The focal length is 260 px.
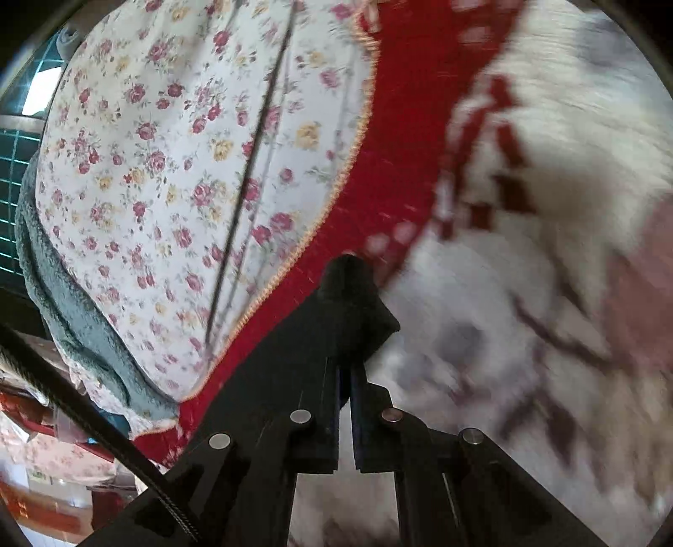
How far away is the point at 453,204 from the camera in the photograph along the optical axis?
0.507 ft

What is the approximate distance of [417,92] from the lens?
129 millimetres

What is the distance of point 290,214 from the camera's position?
0.849 ft

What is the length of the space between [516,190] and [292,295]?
0.728 ft

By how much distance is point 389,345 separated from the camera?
155 millimetres

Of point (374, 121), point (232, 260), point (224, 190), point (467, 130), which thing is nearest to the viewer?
point (467, 130)

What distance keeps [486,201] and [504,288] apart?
5.5cm

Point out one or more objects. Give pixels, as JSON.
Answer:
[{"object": "black pants", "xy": [348, 294]}]

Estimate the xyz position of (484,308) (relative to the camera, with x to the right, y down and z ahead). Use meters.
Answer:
(0.077, 0.005, 0.123)

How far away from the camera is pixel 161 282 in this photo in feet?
1.03

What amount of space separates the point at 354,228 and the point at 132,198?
12.57 inches

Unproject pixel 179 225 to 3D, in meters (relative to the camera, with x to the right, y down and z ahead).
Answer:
(-0.199, -0.091, 0.269)

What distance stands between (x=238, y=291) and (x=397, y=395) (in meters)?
0.24

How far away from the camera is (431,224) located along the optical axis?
0.551 ft

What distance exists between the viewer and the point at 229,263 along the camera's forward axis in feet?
0.94

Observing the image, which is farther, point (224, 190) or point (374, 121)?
point (224, 190)

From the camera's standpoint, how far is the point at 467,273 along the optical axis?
0.14 metres

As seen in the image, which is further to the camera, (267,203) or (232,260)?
(232,260)
